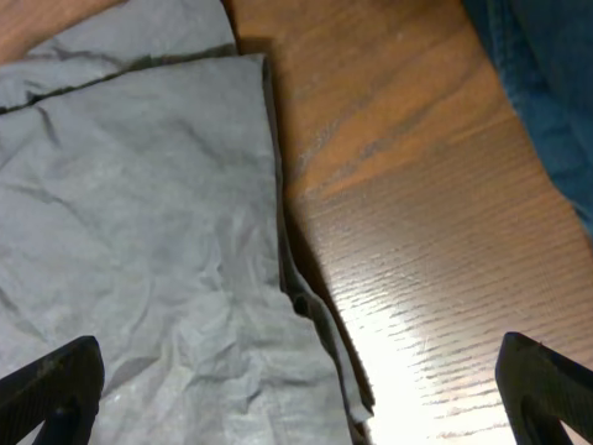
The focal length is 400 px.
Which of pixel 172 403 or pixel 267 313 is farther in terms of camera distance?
pixel 172 403

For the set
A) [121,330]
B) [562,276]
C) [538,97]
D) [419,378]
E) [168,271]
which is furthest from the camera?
[121,330]

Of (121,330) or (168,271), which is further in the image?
(121,330)

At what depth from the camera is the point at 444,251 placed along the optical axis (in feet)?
0.72

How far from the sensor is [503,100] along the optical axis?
197 mm

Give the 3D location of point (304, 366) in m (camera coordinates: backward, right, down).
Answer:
(-0.256, 0.005, 0.092)

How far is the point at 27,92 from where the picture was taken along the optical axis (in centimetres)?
26.8

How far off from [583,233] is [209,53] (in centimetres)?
22.2

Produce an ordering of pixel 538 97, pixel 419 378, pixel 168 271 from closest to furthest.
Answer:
pixel 538 97 < pixel 419 378 < pixel 168 271

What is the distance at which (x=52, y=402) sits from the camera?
7.8 cm

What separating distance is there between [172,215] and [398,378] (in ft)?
0.57

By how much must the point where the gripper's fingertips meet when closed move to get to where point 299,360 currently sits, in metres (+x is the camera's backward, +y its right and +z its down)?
(-0.161, 0.002, 0.053)

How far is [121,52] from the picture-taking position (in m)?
0.24

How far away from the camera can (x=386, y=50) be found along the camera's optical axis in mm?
206

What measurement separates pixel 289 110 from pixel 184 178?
0.08 metres

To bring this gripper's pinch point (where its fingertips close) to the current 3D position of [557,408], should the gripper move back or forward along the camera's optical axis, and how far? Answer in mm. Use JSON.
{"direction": "back", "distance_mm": 23}

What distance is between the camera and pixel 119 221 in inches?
10.64

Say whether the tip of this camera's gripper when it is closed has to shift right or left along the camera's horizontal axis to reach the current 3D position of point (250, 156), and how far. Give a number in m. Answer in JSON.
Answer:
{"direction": "left", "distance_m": 0.027}

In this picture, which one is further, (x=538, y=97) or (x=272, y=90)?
(x=272, y=90)

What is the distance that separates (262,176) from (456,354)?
152mm

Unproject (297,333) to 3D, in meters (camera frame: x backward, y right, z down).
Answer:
(-0.252, 0.000, 0.069)

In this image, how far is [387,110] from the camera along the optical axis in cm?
21.2

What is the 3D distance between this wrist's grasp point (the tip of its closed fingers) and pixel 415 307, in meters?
0.15

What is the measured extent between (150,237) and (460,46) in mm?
215

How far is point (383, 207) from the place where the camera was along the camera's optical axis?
22.3cm

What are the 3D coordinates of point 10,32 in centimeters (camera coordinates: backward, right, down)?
(-26.1, -18.9, -12.5)

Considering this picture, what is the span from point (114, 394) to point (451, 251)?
10.45 inches
